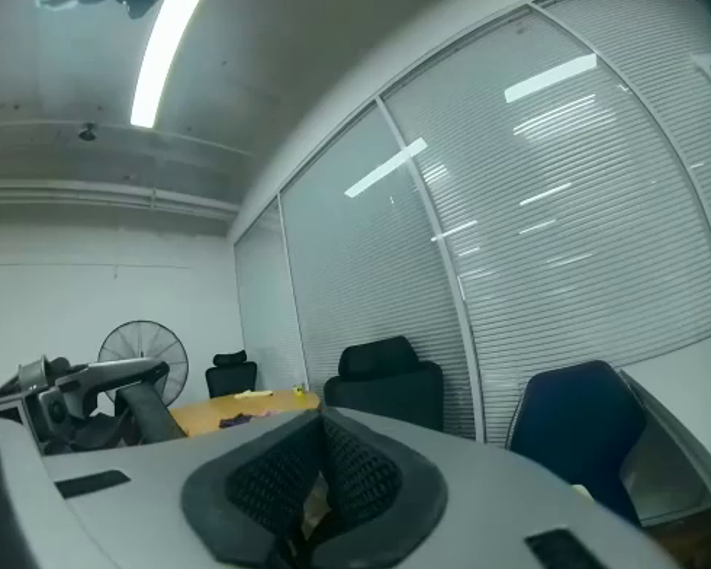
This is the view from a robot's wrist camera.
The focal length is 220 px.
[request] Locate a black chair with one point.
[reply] (392, 373)
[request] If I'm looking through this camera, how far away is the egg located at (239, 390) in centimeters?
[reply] Not in frame.
